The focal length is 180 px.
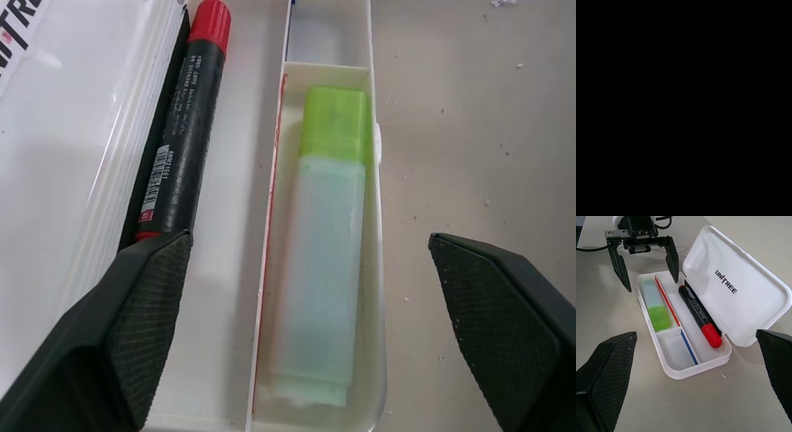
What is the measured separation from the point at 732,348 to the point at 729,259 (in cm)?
12.0

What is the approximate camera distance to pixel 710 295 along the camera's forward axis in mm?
264

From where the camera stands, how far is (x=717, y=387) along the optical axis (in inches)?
7.79

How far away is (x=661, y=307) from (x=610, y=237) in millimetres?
122

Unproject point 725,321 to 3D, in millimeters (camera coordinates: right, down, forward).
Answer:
(55, -3, 239)

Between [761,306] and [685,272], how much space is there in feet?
0.507

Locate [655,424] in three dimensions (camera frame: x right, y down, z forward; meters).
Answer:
(-0.028, 0.097, 0.170)

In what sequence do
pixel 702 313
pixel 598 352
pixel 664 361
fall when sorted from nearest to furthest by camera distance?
pixel 598 352 → pixel 664 361 → pixel 702 313

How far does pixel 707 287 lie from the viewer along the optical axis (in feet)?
0.884

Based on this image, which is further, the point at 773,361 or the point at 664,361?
the point at 664,361

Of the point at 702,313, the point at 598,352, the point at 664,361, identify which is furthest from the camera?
the point at 702,313

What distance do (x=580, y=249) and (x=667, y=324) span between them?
29.4 centimetres

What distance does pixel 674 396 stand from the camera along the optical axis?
0.624ft

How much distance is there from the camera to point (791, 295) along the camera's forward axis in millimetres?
175

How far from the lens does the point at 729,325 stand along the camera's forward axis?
23.3 centimetres

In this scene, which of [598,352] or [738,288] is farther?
[738,288]

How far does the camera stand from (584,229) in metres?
0.458

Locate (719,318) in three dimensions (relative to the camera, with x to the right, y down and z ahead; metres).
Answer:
(0.049, -0.008, 0.245)

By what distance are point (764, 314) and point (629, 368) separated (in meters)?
0.160

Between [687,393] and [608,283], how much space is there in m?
0.240

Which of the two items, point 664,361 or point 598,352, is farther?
point 664,361

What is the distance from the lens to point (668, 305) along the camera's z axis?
0.903 feet

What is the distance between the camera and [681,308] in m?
0.280
